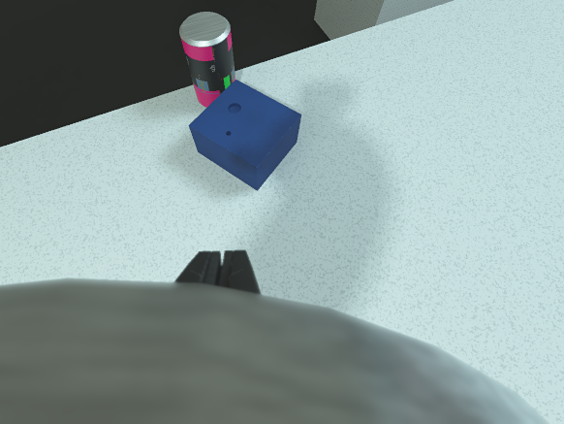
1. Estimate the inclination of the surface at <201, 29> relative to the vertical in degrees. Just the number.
90
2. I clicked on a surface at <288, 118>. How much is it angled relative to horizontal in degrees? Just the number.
1
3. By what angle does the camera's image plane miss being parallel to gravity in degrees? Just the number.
68
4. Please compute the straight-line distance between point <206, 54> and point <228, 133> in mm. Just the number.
104
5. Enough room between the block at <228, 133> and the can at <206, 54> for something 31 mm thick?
no
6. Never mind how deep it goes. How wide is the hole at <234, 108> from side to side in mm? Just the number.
18
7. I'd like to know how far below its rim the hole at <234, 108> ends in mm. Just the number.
6
